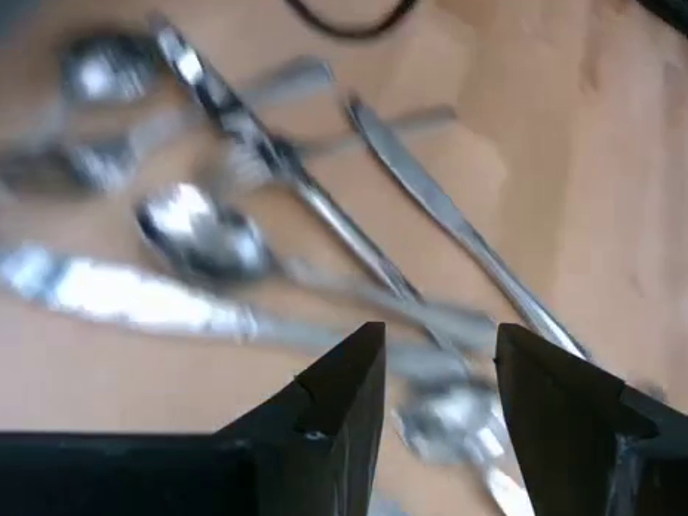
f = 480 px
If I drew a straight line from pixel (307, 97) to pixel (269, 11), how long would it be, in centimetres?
6 centimetres
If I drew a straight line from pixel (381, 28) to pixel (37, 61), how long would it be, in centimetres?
20 centimetres
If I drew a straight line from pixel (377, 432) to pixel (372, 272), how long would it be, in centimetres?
15 centimetres
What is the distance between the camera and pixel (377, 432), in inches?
4 inches
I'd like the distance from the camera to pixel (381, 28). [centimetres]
32 centimetres
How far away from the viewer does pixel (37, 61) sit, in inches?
9 inches
